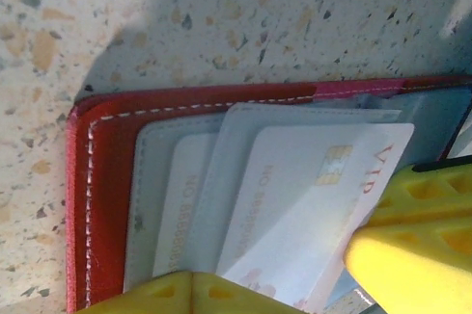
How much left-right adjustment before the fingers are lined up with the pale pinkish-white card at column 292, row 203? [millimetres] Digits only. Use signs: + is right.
+27
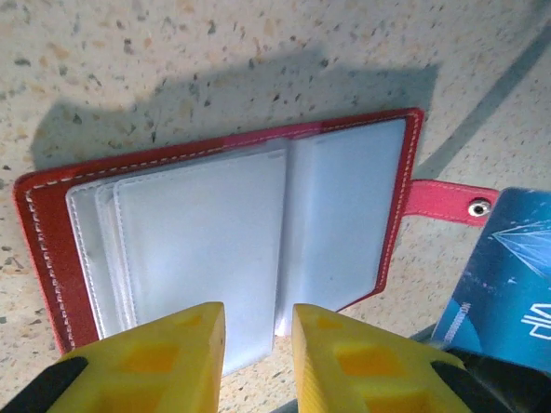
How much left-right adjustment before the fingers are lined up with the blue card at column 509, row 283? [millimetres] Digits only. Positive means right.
+88
